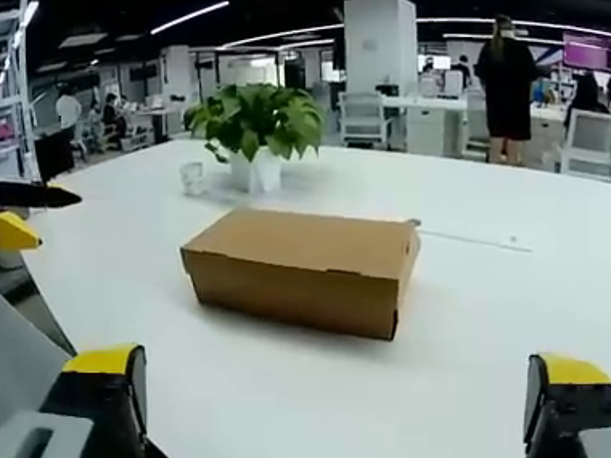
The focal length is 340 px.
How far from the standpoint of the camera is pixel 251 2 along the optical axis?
4.358 meters

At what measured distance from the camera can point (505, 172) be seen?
953mm

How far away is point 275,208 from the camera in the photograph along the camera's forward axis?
32.14 inches

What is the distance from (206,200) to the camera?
91.1 centimetres

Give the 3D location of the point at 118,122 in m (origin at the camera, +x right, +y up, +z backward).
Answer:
(-3.220, 1.702, -4.935)

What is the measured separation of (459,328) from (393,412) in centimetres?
15.4

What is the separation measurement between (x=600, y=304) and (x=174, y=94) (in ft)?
21.032

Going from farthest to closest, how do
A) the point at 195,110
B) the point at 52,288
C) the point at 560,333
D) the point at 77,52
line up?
the point at 77,52, the point at 195,110, the point at 52,288, the point at 560,333

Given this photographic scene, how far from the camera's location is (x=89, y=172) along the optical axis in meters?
1.389

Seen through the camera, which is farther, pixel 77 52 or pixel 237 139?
pixel 77 52

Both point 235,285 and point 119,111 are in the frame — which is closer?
point 235,285

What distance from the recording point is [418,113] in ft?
9.857

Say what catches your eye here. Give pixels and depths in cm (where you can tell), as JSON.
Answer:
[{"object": "small clear cup", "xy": [190, 185]}, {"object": "potted green plant", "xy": [256, 129], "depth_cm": 82.5}, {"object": "large white round bench", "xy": [576, 312], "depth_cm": 35.9}]

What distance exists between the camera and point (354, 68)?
5260 millimetres

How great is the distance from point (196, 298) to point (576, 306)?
1.870 ft

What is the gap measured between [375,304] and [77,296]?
50.2 cm

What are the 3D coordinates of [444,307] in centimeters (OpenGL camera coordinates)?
(18.9, -11.3, -43.3)

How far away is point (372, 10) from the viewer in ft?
15.566
